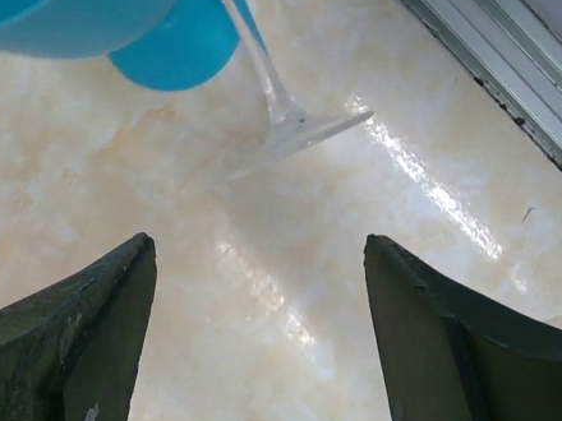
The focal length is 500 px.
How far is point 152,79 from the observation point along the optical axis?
0.821ft

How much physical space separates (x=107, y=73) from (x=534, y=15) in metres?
0.241

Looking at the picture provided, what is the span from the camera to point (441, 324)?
87mm

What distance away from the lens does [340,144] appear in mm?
251

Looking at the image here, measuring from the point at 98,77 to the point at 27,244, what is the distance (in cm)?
9.8

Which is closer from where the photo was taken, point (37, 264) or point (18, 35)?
point (18, 35)

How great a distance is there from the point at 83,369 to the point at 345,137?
185 mm

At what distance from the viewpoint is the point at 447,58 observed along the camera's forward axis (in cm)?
24.1

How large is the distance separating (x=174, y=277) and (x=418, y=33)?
175mm

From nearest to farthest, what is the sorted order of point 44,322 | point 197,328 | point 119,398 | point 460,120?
point 44,322
point 119,398
point 460,120
point 197,328

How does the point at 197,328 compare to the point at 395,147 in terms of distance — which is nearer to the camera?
the point at 395,147

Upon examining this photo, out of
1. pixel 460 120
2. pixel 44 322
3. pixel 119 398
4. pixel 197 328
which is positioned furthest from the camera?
pixel 197 328

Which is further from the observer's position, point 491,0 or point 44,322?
point 491,0

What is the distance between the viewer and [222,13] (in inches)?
9.57

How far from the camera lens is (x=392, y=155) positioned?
0.250 meters

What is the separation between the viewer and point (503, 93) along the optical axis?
0.869 ft

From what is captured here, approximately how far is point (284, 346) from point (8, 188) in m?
0.170

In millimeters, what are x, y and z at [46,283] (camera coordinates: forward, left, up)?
(272, 127, -40)

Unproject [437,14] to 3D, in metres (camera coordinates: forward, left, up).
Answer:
(0.256, -0.082, 0.103)

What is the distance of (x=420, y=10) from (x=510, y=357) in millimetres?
238

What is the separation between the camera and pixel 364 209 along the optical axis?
255mm

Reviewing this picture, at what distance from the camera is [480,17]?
0.930ft

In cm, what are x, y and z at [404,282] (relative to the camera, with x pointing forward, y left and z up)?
(10.9, -2.6, -1.5)
